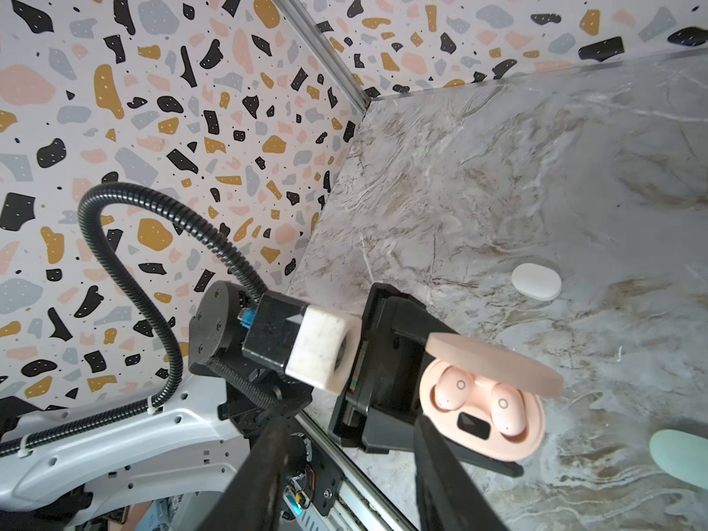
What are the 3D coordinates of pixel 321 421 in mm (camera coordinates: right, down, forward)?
(-63, 277, 565)

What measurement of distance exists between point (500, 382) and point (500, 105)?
1.946ft

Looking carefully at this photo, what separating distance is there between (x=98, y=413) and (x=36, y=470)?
49 mm

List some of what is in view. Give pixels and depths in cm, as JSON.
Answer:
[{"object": "open pink pebble-shaped case", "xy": [525, 441], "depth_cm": 12.5}]

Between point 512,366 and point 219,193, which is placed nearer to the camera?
point 512,366

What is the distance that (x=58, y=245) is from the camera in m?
0.503

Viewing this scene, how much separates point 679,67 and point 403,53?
45.6 cm

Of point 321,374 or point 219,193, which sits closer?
point 321,374

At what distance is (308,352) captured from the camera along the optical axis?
12.9 cm

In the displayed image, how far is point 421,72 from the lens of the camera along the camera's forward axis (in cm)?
68.0

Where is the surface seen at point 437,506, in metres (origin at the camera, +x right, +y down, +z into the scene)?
(0.020, 0.053, 0.071)

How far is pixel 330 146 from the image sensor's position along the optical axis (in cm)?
82.9

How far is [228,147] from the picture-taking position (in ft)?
2.141

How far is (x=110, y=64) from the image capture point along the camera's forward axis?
0.495 metres

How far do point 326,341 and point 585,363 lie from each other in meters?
0.389

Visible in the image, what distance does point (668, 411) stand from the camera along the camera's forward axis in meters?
0.315

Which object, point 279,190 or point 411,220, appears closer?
point 411,220

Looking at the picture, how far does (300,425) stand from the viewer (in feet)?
1.929
